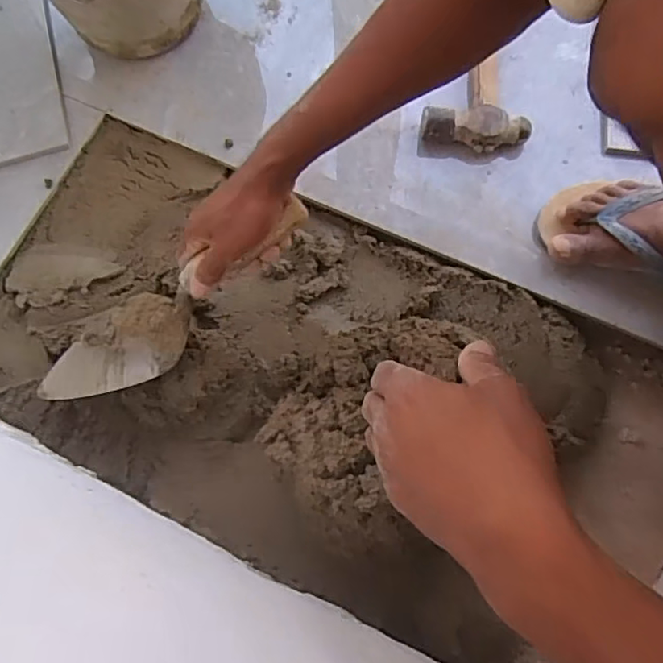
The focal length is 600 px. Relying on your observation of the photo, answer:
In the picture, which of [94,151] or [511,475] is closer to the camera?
[511,475]

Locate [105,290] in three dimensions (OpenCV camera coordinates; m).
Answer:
(-0.247, -0.046, 0.648)

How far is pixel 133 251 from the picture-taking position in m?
0.664

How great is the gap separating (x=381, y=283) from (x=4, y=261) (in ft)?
1.379

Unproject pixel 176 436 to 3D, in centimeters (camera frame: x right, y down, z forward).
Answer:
(-15.8, 10.4, 61.3)

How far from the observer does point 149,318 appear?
1.863 ft

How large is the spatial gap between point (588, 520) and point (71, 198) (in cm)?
65.2

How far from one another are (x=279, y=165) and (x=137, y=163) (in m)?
0.305

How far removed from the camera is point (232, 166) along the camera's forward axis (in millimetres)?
679

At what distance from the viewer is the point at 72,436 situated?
2.057 feet

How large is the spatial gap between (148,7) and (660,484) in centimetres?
73.4

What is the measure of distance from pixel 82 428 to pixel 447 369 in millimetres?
385

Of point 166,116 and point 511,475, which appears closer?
point 511,475

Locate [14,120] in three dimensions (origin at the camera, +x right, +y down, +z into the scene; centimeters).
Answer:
(-37.7, -25.2, 69.0)

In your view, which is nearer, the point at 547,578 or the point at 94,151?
the point at 547,578

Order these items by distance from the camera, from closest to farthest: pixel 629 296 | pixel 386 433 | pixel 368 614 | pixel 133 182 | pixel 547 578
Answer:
pixel 547 578, pixel 386 433, pixel 368 614, pixel 629 296, pixel 133 182

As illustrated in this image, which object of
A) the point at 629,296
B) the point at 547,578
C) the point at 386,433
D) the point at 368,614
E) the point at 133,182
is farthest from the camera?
the point at 133,182

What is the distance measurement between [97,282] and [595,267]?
528mm

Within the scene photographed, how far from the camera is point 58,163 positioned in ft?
2.231

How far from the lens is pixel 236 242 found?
18.84 inches

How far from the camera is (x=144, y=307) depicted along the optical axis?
578 millimetres

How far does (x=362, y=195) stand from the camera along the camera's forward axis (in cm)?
66.1

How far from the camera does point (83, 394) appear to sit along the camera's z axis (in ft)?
1.799
